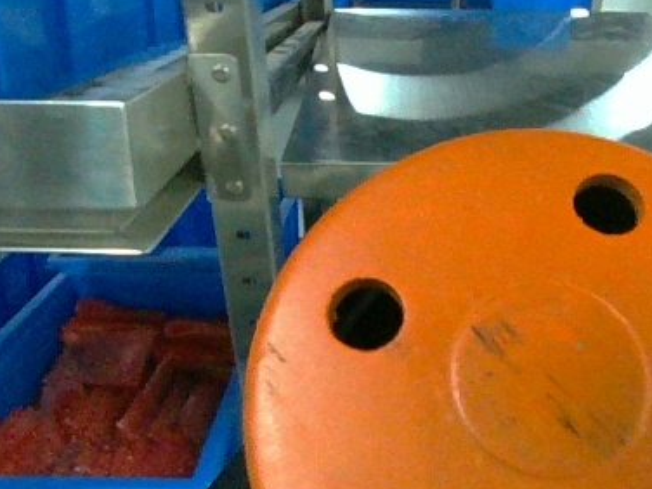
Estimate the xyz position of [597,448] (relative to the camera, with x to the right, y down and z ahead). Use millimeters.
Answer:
(29, 22, 73)

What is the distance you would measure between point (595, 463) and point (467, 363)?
0.017 metres

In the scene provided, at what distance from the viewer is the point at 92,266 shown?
3.702 ft

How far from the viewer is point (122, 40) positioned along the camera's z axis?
64.7 cm

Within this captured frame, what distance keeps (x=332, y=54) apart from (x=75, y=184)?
0.583 meters

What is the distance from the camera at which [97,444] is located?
87.7 cm

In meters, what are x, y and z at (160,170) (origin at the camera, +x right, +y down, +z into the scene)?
(-0.113, -0.051, 0.491)

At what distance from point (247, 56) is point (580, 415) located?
0.495 metres

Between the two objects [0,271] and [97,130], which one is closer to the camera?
[97,130]

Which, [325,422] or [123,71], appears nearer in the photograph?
[325,422]

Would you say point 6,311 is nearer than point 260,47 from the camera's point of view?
No

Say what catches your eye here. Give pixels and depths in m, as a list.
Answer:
- orange cap (557, 392): 0.075 m

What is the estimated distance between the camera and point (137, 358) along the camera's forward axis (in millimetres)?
1008

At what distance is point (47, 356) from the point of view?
105.4 centimetres

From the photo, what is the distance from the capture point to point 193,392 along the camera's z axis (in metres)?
0.972

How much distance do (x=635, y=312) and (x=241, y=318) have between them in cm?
60.4

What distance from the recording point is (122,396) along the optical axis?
95.5 centimetres

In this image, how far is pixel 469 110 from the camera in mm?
767
